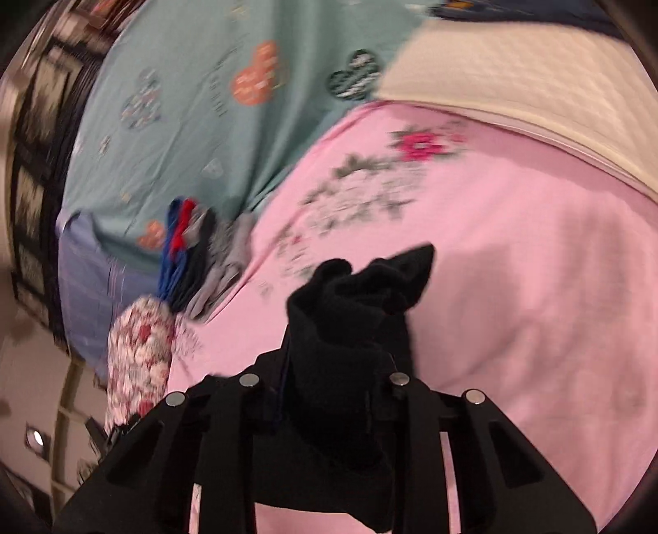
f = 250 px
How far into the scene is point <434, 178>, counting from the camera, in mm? 293mm
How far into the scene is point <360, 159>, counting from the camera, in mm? 418mm
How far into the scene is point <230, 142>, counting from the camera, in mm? 551mm
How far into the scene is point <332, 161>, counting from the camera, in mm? 463mm
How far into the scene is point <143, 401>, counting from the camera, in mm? 573mm
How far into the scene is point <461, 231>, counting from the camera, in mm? 233mm
